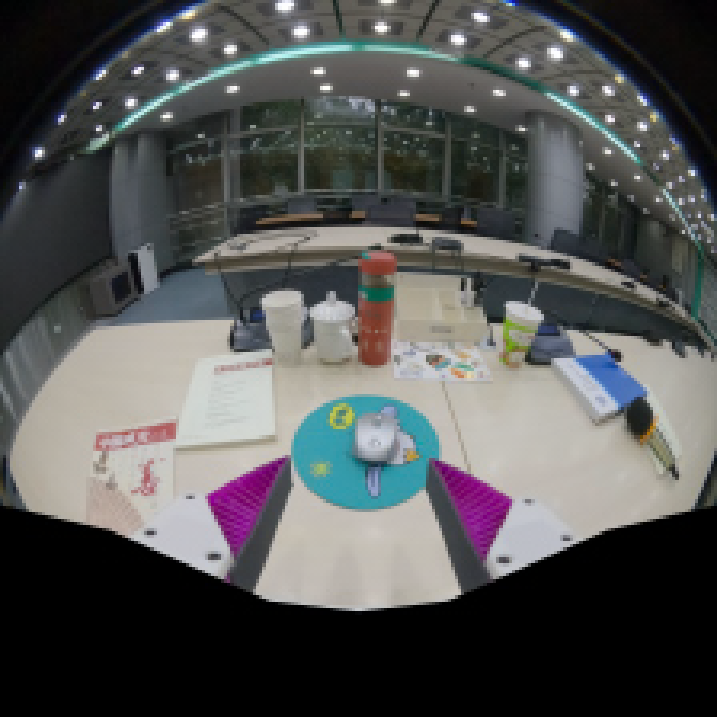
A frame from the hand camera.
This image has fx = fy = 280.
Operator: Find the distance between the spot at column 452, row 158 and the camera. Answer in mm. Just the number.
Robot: 4045
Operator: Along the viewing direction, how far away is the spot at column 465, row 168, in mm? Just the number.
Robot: 4147
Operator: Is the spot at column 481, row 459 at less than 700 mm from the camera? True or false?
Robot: True
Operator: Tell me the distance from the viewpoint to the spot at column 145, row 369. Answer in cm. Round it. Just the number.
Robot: 55
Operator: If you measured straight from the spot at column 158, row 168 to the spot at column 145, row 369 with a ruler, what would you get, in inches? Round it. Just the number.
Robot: 199
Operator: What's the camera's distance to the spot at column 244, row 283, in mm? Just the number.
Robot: 1856
